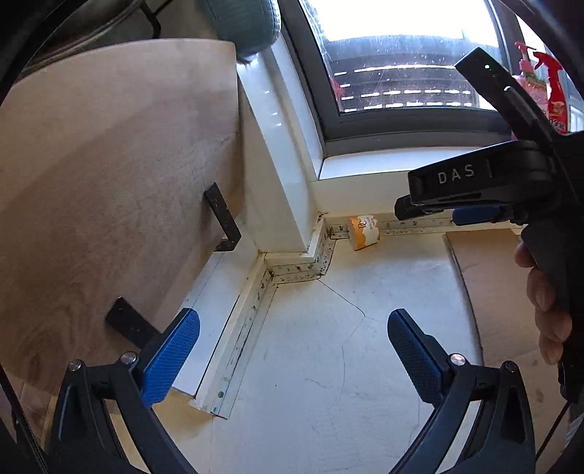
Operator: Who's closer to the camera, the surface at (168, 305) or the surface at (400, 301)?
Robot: the surface at (168, 305)
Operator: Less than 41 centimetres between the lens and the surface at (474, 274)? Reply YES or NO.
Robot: YES
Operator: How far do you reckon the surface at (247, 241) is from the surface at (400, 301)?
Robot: 25.8 centimetres
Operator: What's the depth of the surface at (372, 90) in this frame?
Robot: 38.0 centimetres
